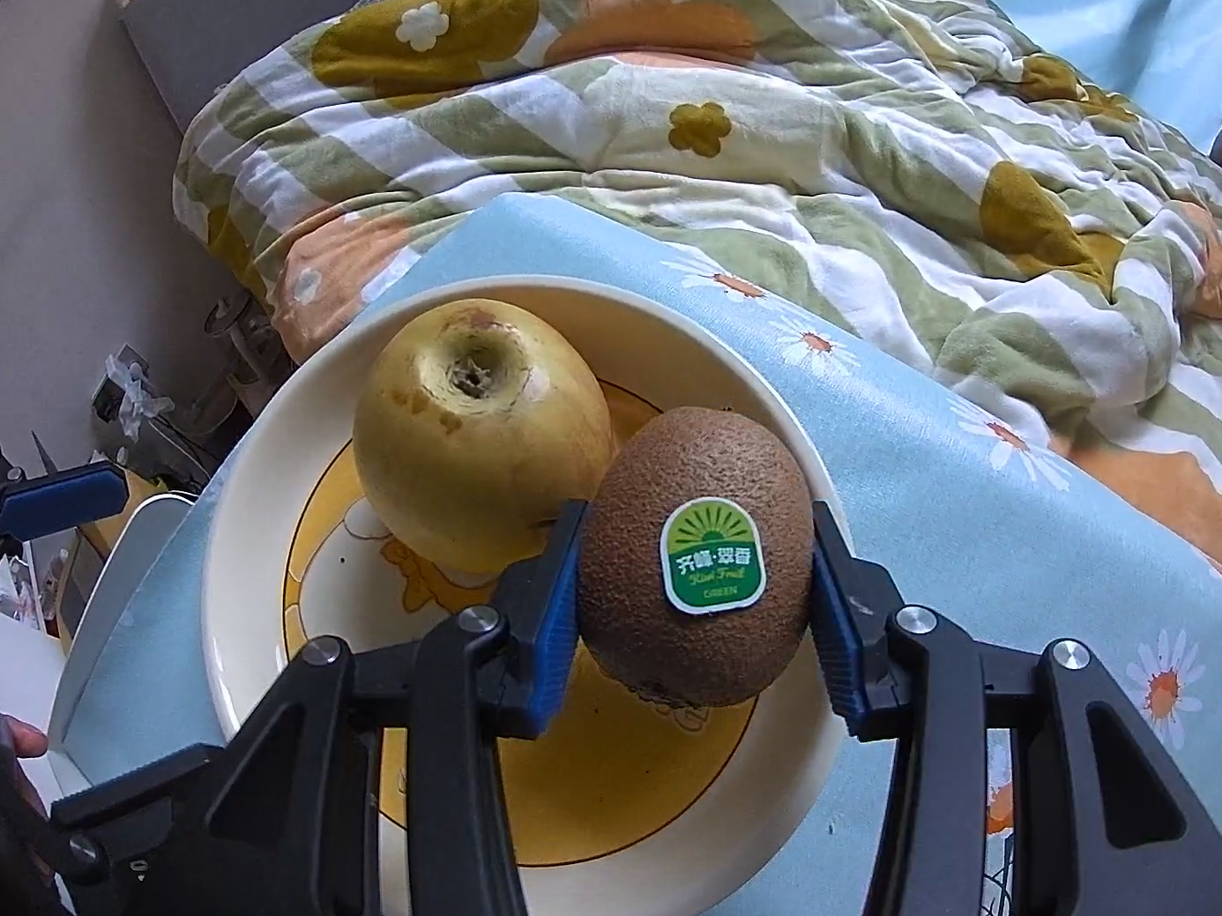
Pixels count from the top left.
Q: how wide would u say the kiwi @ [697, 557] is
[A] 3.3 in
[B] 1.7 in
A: B
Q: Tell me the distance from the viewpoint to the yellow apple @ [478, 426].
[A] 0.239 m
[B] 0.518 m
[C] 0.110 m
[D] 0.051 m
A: C
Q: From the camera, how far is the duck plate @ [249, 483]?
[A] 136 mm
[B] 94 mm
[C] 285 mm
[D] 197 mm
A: A
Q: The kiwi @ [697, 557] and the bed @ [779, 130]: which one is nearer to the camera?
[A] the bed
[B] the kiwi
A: B
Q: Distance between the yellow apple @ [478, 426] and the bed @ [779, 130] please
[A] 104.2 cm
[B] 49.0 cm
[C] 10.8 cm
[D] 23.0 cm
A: B
